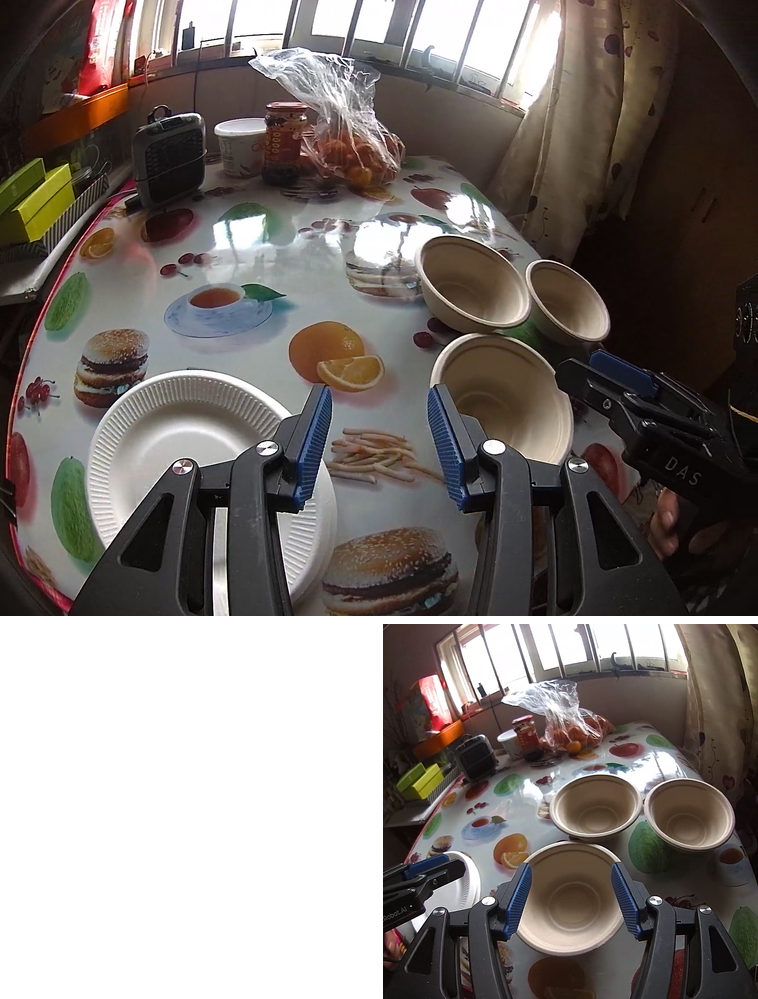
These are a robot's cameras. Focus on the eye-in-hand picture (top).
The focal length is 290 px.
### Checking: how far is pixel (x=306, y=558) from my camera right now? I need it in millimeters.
120 mm.

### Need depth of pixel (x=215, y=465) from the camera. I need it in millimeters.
70 mm.

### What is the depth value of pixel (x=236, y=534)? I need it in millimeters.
45 mm.

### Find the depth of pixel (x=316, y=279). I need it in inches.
12 in.

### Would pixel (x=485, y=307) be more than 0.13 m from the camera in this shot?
Yes.

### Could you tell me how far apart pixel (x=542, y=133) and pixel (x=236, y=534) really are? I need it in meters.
0.85 m.

